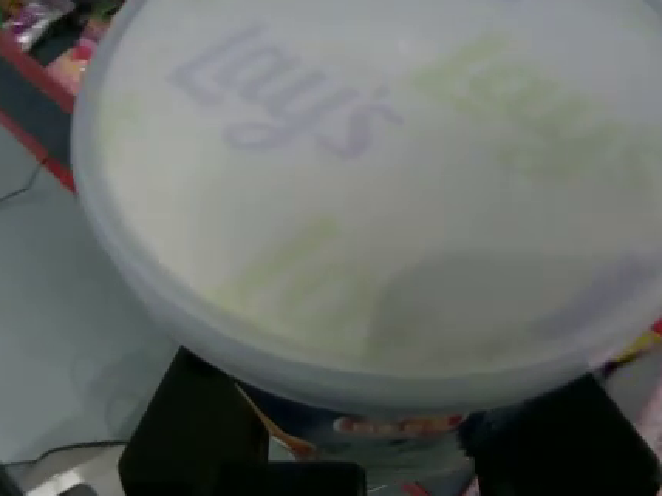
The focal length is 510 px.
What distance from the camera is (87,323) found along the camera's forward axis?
1238mm

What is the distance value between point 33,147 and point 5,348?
561 millimetres

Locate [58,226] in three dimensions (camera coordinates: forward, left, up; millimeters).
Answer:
(1364, 744, 58)

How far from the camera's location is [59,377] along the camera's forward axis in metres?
1.183

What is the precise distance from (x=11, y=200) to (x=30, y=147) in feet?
0.520

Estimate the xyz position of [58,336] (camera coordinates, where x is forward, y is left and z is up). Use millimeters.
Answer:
(1230, 670, -217)

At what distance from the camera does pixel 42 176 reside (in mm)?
1444

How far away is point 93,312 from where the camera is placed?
125.0 cm

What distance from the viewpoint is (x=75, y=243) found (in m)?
1.340

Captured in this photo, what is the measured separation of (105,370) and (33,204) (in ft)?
1.826

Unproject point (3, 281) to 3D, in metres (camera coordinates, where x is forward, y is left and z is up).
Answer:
(1.301, 0.853, -0.089)

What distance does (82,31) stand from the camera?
1.010 m

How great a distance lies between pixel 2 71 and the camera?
1.524 metres

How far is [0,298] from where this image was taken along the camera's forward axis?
50.43 inches

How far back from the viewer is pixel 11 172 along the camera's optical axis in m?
1.472
